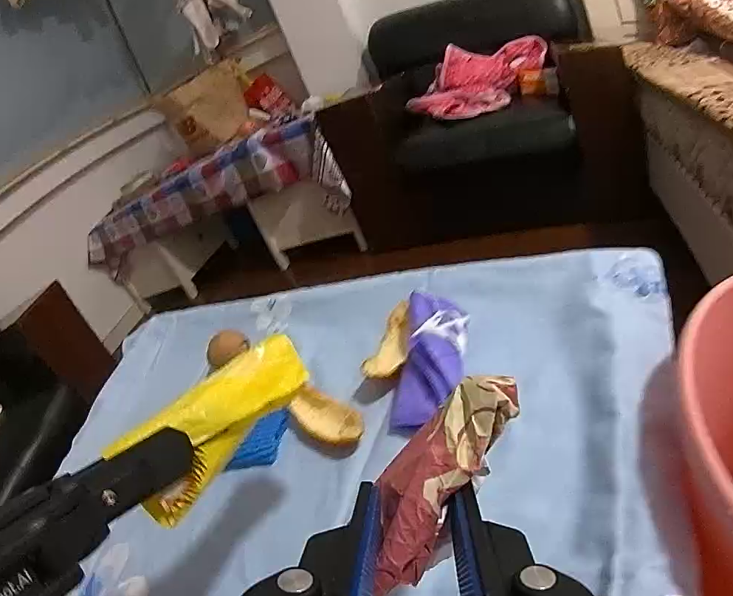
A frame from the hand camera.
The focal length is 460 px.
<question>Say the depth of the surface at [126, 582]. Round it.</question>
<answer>Looks like 23 centimetres.</answer>
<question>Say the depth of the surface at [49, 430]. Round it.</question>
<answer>Looks like 91 centimetres.</answer>
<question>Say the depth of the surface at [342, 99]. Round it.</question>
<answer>Looks like 130 centimetres.</answer>
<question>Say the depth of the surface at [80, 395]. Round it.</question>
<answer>Looks like 105 centimetres.</answer>
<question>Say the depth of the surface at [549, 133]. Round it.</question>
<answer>Looks like 113 centimetres.</answer>
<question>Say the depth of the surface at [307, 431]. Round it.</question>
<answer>Looks like 28 centimetres.</answer>
